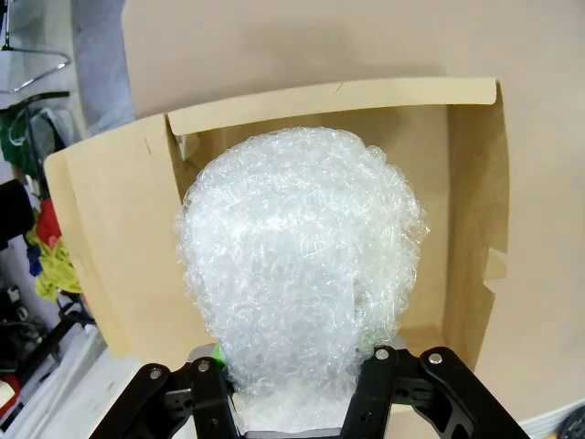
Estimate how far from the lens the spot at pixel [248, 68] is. It's about 23.4 cm away.
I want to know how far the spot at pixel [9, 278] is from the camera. Approximately 156.0 cm.
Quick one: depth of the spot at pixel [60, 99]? It's roughly 106.2 cm from the lens.
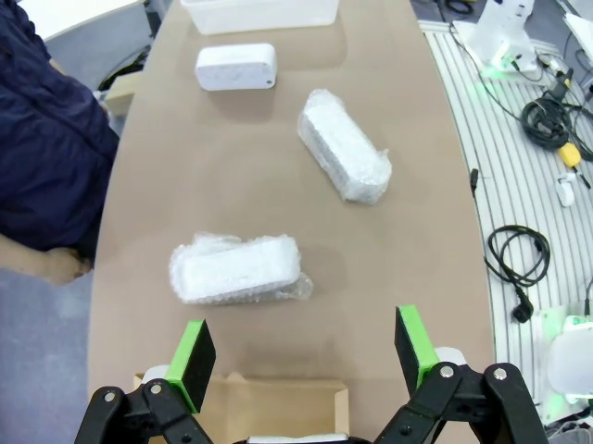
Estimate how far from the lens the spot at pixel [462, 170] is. It's about 49.6 cm away.
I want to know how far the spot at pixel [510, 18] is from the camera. Approximately 59.0 cm.
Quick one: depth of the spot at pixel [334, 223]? It's roughly 47.6 cm from the lens.
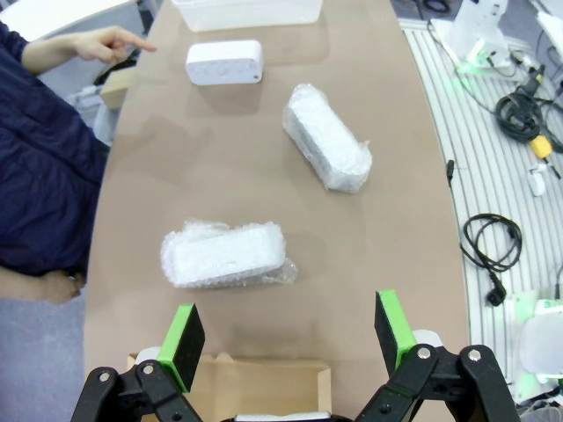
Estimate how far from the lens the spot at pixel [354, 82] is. It's about 55.7 cm away.
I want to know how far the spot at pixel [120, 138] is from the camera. Approximately 54.1 cm.
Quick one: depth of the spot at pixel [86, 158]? It's roughly 58.1 cm from the lens.
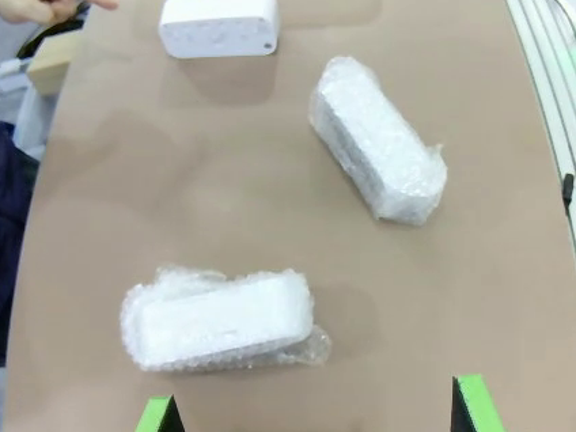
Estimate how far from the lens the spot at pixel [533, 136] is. It's about 51.1 cm away.
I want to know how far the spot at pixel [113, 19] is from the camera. Approximately 64.8 cm.
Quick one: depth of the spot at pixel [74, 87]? It's roughly 60.1 cm from the lens.
